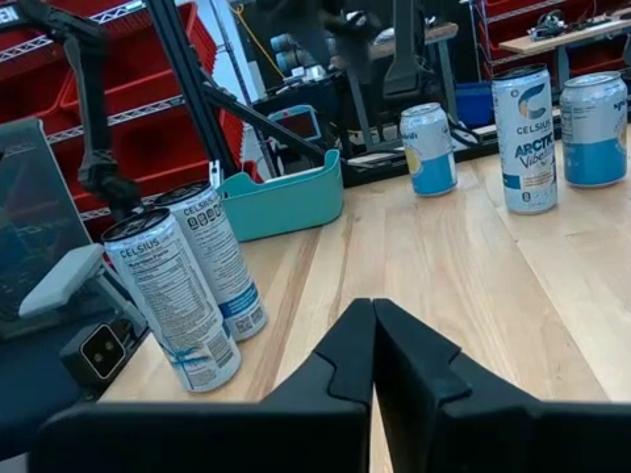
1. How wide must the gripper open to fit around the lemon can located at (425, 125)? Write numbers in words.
sixty-four millimetres
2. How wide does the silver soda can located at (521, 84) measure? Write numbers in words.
fifty-seven millimetres
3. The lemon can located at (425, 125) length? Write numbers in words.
one hundred twenty-nine millimetres
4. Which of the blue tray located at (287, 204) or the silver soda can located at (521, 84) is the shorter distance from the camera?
the silver soda can
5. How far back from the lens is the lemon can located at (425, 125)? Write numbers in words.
five hundred seventy-six millimetres
